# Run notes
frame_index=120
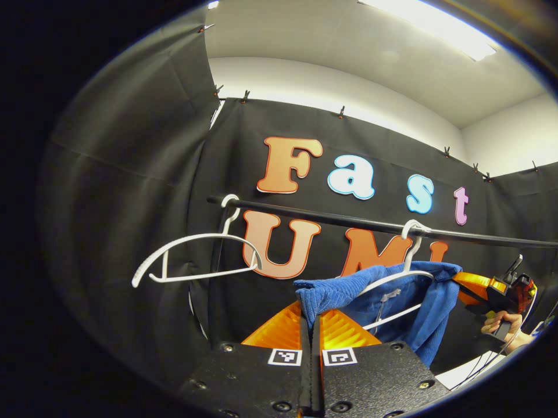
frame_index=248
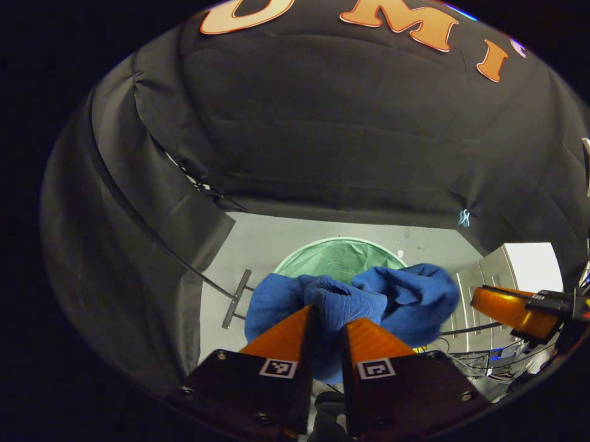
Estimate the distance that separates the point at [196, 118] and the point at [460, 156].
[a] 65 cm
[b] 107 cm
b

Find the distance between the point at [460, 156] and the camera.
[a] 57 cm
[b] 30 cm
a

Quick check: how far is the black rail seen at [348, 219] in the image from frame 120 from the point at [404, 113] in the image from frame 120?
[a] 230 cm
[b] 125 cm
b

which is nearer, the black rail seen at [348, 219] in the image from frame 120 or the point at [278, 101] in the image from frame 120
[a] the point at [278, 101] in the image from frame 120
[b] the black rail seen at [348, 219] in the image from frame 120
b

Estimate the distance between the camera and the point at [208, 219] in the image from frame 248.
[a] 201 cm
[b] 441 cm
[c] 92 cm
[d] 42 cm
c

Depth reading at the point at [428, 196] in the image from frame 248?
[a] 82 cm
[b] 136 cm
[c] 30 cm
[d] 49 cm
a

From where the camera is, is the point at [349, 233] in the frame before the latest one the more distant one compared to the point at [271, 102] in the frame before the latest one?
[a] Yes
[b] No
b

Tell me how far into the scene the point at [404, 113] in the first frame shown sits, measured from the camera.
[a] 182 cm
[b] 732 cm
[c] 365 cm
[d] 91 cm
d

